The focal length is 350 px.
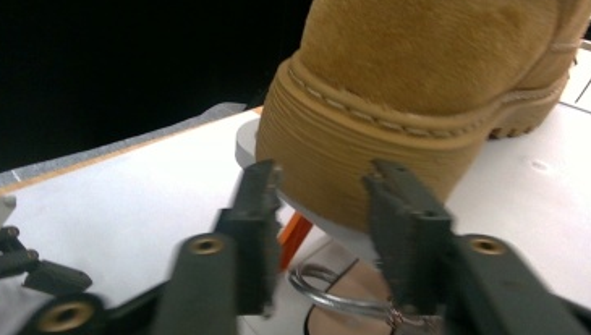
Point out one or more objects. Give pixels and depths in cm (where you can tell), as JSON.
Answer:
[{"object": "metal ring", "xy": [337, 301]}, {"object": "orange support", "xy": [293, 235], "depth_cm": 28.8}]

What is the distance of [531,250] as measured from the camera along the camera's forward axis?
138 millimetres

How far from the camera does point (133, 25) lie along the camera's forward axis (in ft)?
3.452

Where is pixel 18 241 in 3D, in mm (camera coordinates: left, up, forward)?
(203, -55, 254)

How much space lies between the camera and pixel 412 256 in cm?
7.5

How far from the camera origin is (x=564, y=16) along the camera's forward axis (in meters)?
0.120

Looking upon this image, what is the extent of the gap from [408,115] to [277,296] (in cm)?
22.1

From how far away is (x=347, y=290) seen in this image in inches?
9.74

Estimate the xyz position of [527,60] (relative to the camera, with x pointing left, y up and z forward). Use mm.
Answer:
(-80, 37, 121)

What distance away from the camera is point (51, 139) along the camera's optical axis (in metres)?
1.019

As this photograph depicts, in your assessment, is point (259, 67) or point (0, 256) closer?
point (0, 256)

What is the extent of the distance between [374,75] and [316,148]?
0.100 feet

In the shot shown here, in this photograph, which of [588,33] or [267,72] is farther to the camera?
[267,72]

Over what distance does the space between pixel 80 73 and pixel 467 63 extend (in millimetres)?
1141

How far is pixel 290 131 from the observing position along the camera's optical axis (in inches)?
4.99

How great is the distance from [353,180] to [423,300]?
0.050 metres

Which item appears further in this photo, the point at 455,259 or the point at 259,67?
the point at 259,67

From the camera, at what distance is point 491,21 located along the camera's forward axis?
0.102 metres
